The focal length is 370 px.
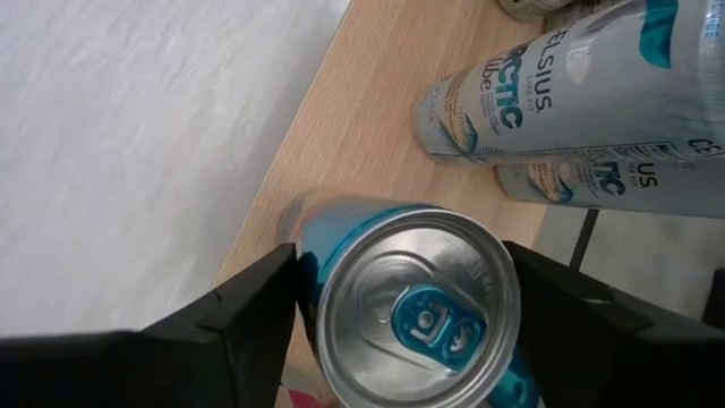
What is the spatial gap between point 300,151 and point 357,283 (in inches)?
5.44

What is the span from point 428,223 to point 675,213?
15.7cm

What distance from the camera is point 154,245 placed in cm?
31.6

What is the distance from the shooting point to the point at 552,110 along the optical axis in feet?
0.45

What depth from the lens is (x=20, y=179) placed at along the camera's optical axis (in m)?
0.28

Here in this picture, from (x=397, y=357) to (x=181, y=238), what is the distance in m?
0.29

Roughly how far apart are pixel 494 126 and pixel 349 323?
4.88 inches

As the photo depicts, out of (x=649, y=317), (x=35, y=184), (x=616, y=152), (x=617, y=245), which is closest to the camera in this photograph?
(x=649, y=317)

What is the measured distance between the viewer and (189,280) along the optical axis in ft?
1.08

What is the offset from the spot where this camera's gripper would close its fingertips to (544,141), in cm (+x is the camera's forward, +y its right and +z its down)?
(4.1, 6.5, -4.4)

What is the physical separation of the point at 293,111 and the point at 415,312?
301 mm

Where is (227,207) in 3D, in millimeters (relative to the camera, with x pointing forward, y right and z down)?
(336, -121, 5)

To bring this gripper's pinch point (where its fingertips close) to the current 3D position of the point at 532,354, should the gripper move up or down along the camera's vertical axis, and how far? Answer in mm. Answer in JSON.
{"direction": "down", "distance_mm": 17}

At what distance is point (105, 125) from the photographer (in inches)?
11.73

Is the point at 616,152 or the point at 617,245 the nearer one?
the point at 616,152

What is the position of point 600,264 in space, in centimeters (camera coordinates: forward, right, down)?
(168.1, 111.7, 28.7)

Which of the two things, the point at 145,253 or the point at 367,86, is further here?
the point at 145,253

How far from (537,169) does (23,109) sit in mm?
374

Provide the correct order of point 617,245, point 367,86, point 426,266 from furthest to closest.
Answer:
point 617,245 > point 367,86 > point 426,266

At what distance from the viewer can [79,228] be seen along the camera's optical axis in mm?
296

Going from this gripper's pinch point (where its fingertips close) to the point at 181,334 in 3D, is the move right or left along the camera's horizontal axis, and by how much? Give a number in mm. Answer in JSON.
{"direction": "left", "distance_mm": 38}

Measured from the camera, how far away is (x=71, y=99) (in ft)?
0.95

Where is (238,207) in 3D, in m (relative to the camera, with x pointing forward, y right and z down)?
(0.340, -0.112, 0.005)

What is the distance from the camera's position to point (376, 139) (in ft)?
0.73

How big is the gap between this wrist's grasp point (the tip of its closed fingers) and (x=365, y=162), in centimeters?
12.1

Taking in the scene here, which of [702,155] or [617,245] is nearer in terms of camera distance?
[702,155]

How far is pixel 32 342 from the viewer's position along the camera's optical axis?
0.04 meters
